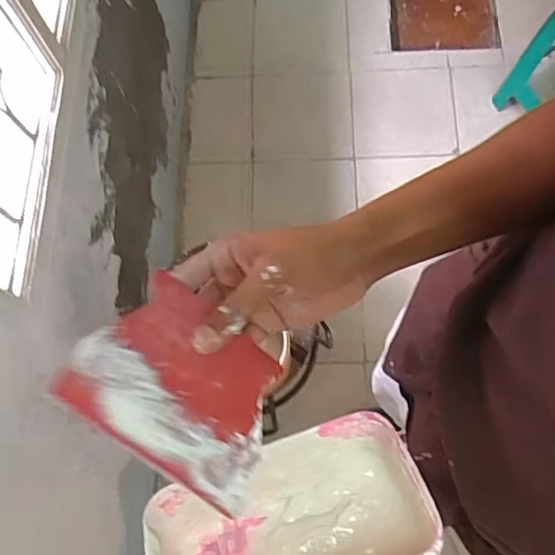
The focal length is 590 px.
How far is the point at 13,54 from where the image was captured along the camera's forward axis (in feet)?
2.873

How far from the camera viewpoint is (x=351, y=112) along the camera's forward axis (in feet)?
5.733

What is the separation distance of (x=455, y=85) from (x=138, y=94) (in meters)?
0.944

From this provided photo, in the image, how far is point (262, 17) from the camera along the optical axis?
182.0 cm

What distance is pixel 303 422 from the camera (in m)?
1.437

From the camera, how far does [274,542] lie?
0.441 meters

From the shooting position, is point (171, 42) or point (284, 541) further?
point (171, 42)

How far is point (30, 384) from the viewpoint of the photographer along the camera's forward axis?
84.9cm

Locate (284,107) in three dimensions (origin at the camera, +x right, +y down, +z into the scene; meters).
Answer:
(0.023, -0.534, 1.844)

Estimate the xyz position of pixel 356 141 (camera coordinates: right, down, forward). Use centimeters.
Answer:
(23.3, -40.2, 174.1)

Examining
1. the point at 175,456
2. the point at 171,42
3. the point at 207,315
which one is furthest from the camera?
the point at 171,42

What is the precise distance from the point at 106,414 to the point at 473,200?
0.936 ft

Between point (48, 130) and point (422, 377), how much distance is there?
27.75 inches

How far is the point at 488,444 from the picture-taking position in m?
0.425

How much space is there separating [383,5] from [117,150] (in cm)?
116.4

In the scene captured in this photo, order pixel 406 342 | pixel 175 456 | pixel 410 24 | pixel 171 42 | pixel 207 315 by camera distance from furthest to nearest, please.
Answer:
pixel 410 24 → pixel 171 42 → pixel 406 342 → pixel 207 315 → pixel 175 456

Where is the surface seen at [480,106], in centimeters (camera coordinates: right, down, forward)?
(61.7, -52.0, 178.8)

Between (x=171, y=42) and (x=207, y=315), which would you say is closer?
(x=207, y=315)

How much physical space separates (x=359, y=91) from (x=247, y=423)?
5.134 feet

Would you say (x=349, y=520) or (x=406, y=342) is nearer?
(x=349, y=520)

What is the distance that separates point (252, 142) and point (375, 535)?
4.882 feet

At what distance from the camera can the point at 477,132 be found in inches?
70.07

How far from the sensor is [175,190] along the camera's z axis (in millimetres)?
1711
